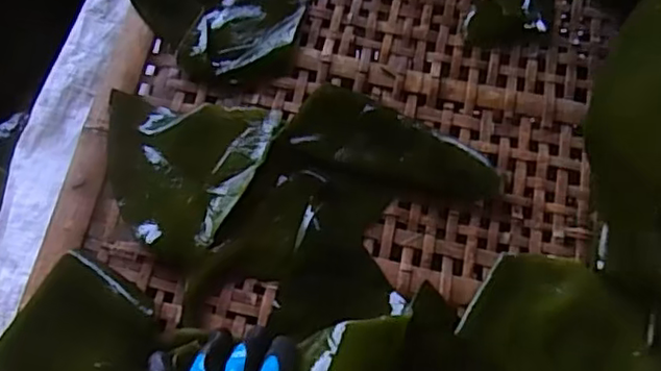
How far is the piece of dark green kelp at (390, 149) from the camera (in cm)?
58.3
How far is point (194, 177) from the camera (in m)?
0.581
